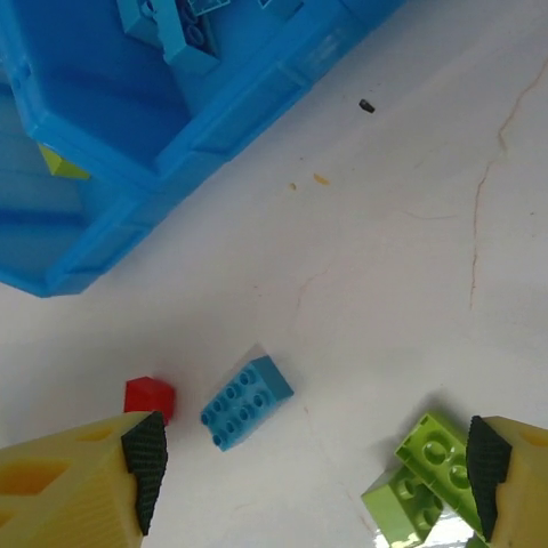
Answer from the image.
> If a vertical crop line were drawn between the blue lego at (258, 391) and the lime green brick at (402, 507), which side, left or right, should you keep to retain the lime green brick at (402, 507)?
right
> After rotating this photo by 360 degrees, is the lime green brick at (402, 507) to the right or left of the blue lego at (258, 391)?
right
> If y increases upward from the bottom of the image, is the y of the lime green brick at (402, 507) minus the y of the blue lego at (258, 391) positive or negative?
negative
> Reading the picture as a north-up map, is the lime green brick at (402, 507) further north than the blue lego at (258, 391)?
no
